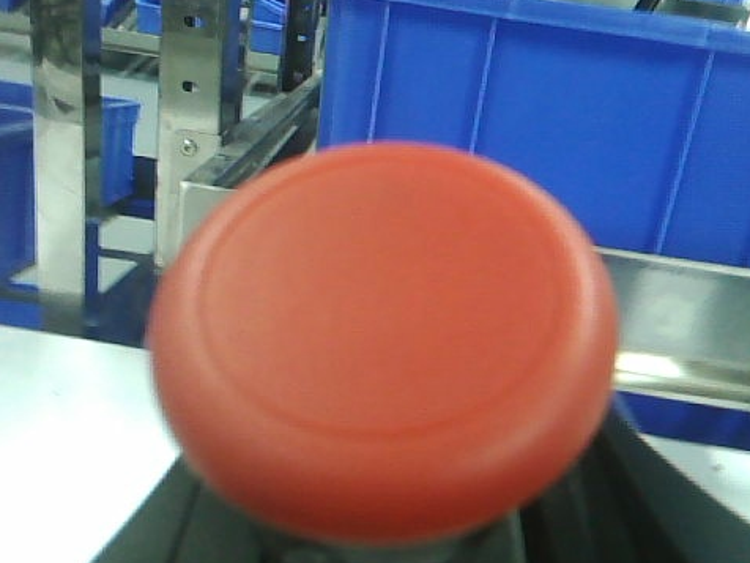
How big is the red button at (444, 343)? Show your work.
Real span: about 4.4 cm
Endpoints: (150, 343), (615, 343)
Span in the image = 615 - 150 = 465 px
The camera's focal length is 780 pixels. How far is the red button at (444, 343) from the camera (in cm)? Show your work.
Distance = focal length * real span / span in the image = 780 * 4.4 / 465 = 7.4 cm
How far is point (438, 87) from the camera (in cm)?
49.7
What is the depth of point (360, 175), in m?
0.086
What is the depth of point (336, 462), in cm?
6.6
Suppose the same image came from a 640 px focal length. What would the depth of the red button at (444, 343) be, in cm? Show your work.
Distance = focal length * real span / span in the image = 640 * 4.4 / 465 = 6.1 cm
